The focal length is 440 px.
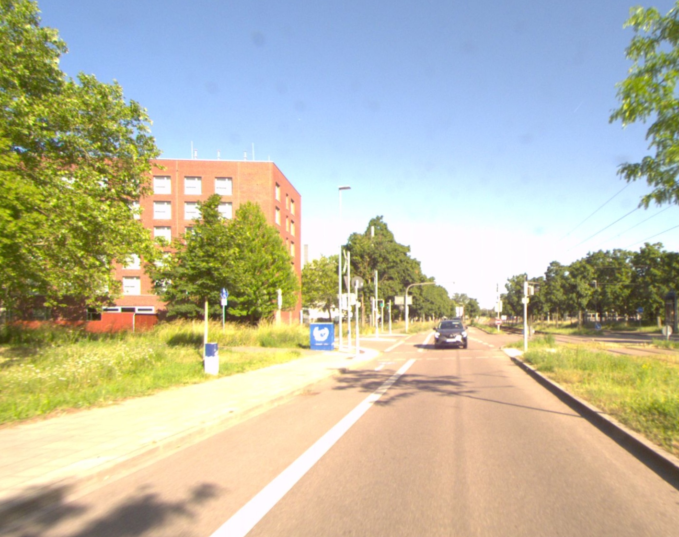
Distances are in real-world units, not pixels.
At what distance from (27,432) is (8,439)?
31 centimetres

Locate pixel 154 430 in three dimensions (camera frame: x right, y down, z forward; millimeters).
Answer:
(-2728, 2506, 7283)

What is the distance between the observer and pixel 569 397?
6.94 m

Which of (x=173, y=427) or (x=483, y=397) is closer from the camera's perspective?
(x=173, y=427)

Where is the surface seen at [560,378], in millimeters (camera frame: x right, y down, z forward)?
(4955, 2442, 8808)

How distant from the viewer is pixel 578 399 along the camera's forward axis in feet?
22.1

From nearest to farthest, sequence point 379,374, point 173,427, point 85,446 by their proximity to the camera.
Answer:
1. point 85,446
2. point 173,427
3. point 379,374

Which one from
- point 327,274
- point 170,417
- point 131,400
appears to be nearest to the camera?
point 170,417

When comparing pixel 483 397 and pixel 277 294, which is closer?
pixel 483 397

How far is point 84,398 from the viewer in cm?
955

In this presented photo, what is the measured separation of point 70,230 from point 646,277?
58.6m

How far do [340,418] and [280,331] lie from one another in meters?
19.5

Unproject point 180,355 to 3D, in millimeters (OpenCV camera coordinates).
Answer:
(-5546, 3290, 17590)

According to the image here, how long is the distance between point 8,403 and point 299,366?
8.29 metres

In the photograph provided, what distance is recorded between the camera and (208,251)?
16.0 m

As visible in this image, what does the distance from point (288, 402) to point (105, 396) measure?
3.36m

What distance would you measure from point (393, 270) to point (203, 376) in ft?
130

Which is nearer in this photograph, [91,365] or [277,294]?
[91,365]

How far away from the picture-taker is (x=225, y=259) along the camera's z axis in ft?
53.7

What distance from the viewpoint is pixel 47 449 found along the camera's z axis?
6471mm

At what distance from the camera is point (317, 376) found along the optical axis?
13287 mm

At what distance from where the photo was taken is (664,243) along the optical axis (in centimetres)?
5050

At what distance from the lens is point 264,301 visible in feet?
151
